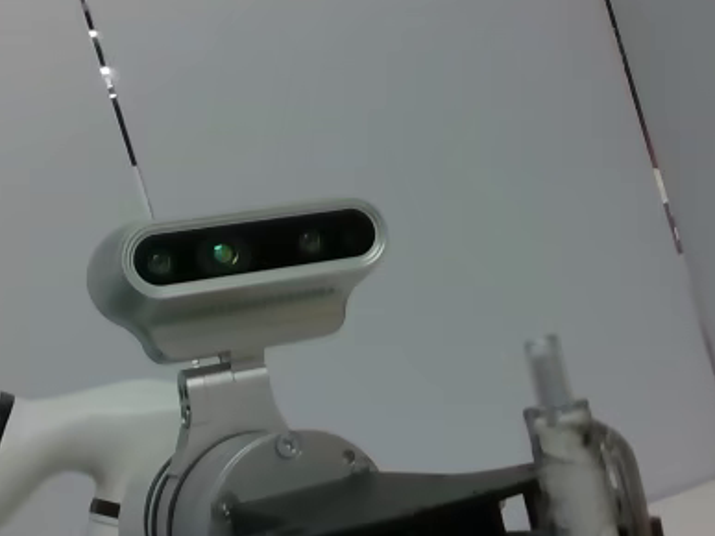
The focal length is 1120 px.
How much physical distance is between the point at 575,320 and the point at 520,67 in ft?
0.69

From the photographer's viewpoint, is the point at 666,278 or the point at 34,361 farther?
the point at 666,278

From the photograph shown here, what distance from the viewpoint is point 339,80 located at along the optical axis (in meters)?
0.88

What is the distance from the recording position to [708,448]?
936mm

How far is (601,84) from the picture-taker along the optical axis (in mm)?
921

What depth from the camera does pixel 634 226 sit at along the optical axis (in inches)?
36.47

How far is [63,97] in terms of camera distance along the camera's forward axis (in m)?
0.83

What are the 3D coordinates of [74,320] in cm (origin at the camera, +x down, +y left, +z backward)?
(3.9, 21.1, -83.3)

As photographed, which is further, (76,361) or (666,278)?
(666,278)

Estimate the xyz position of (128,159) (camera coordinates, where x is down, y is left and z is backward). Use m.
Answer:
(-0.082, 0.173, -0.842)

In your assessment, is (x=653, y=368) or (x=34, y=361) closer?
(x=34, y=361)

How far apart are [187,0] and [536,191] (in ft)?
1.03

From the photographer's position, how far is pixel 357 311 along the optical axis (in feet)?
2.89

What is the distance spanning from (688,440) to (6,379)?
545 mm

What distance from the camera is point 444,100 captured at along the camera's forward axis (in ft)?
2.93

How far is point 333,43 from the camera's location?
875mm

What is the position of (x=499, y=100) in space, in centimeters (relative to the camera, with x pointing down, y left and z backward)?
(-13.5, -11.5, -90.3)

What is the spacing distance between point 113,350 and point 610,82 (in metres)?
0.45

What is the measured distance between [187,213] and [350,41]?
0.611 feet

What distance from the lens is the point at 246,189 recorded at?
2.825ft

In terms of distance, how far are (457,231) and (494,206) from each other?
3.7 centimetres
